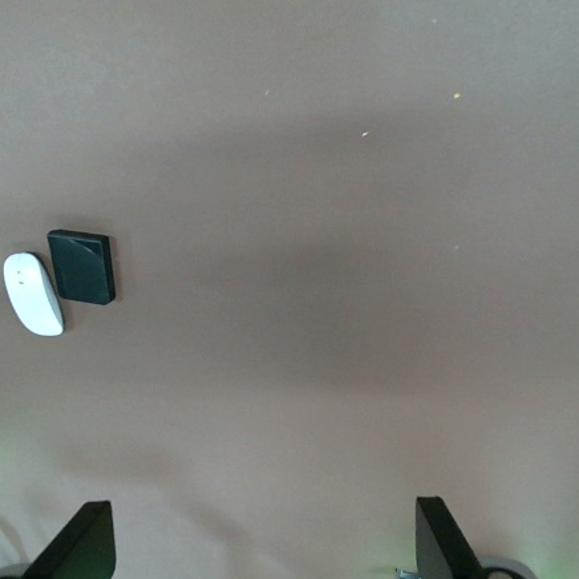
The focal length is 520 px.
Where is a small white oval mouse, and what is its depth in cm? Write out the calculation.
Pixel: (32, 295)
Edge pixels: (15, 254), (47, 334)
Apparent size = sqrt((47 - 15)^2 + (334 - 254)^2) = 86 px
Real size ≈ 10.9 cm
Depth = focal length * real size / apparent size = 520 * 10.9 / 86 = 65.9 cm
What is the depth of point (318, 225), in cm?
51.7
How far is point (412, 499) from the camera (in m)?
0.65
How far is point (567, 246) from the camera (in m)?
0.46
